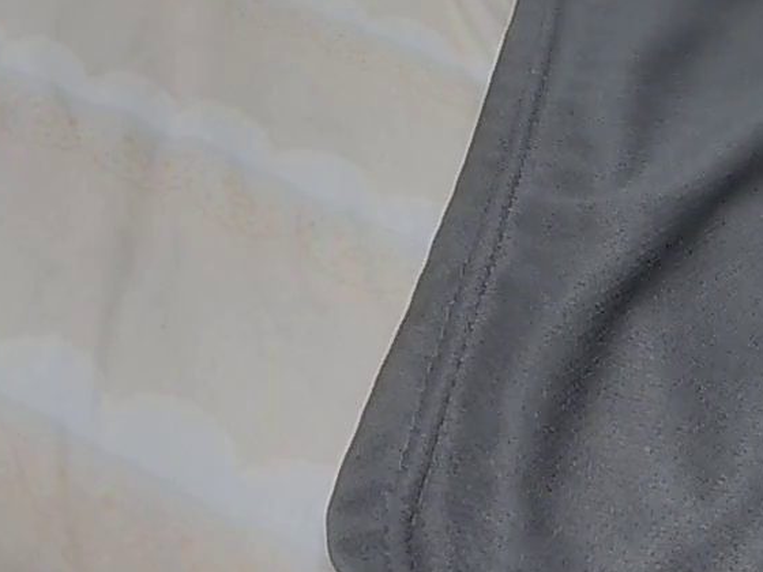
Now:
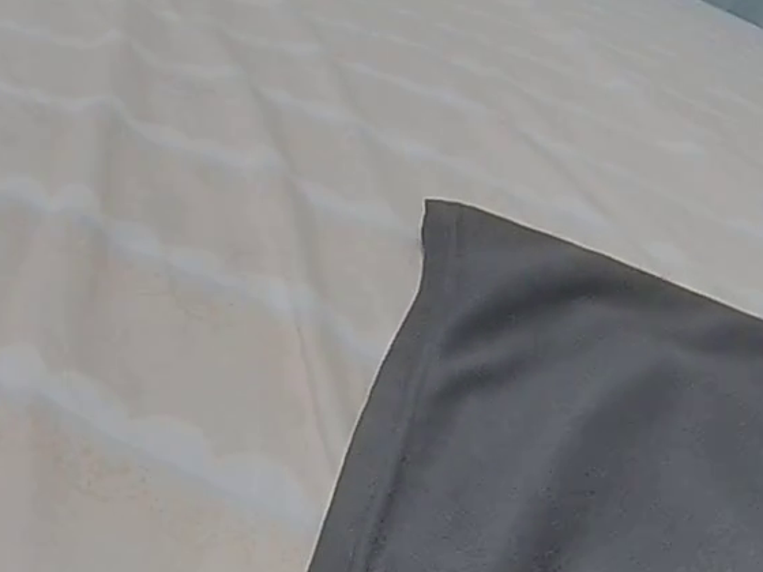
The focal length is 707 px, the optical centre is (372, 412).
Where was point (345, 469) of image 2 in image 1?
[489, 28]
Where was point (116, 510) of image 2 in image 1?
[295, 34]
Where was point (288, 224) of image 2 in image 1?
out of view
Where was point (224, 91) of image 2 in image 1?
out of view
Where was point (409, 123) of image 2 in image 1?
out of view
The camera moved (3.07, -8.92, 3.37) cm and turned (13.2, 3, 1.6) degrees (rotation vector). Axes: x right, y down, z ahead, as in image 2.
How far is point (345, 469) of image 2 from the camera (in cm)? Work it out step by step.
In image 1: (489, 28)
Lens distortion: too large to triangulate
Depth ≈ 19.9 cm
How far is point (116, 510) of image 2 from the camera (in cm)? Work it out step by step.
In image 1: (295, 34)
Lens distortion: too large to triangulate
Depth ≈ 17.7 cm
